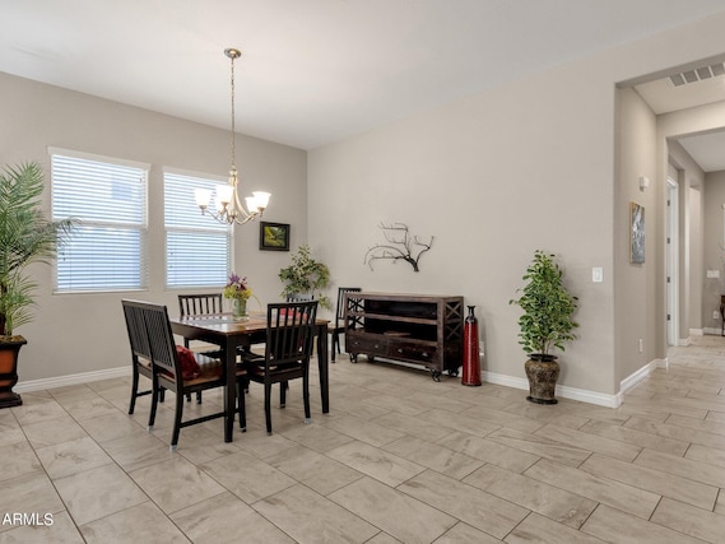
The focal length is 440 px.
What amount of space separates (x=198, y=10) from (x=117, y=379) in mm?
3626

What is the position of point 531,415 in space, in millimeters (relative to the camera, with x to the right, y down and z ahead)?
(1321, 1121, 3369)

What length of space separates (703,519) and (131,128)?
566 centimetres

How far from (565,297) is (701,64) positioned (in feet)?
6.46

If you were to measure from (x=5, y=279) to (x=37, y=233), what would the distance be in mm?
454

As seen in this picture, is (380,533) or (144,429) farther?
(144,429)

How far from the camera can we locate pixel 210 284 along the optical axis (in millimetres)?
5525

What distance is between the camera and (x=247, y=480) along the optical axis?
237cm

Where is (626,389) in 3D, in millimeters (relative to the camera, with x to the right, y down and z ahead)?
(2444, 1085, 3991)

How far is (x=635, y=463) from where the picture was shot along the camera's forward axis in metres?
2.53

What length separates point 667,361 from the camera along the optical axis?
4.98 m

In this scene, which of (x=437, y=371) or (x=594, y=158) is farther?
(x=437, y=371)

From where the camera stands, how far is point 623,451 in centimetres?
269

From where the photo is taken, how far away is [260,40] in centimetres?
344

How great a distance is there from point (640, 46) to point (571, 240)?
1.58m

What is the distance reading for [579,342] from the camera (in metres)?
3.76

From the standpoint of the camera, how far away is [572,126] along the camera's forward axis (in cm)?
379

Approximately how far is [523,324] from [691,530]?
199cm

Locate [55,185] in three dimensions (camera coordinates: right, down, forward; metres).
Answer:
(-3.02, -0.85, 4.33)

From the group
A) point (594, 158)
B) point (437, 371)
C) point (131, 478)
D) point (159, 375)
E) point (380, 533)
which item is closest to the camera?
point (380, 533)

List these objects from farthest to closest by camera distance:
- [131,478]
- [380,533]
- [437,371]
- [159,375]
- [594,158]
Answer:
[437,371] → [594,158] → [159,375] → [131,478] → [380,533]

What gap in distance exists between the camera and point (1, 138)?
404 centimetres
